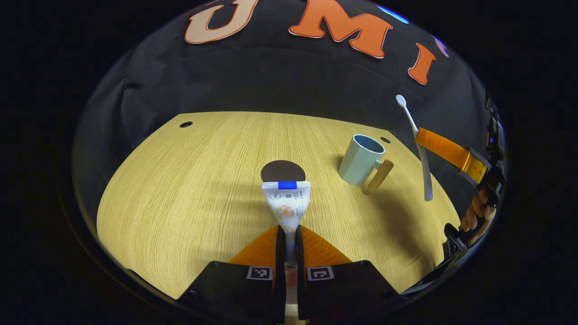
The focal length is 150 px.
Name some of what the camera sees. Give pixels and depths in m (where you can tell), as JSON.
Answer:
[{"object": "toothpaste", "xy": [286, 203], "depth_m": 0.124}, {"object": "dark coaster", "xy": [283, 170]}, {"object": "desk", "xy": [180, 189], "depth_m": 0.228}]

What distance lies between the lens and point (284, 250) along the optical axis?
0.304ft

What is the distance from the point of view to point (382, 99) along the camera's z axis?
47.4 centimetres

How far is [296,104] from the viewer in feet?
1.700

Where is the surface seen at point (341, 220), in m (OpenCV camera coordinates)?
(0.093, 0.111, 0.232)

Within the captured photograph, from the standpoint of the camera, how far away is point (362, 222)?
0.229m

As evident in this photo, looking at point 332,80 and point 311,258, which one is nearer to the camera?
point 311,258

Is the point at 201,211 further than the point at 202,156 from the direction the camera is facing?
No

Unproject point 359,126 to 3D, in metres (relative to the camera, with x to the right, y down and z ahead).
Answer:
(0.321, -0.205, 0.583)

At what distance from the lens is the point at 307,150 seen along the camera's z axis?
377 mm

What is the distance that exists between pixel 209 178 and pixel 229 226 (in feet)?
0.408

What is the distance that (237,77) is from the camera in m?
0.392

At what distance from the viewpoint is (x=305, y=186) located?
0.127 meters

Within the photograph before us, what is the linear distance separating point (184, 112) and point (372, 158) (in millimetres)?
693

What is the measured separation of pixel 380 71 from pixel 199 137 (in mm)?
717

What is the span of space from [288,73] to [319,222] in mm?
504

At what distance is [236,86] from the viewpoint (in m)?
0.422

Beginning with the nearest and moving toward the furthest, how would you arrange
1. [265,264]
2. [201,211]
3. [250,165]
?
1. [265,264]
2. [201,211]
3. [250,165]
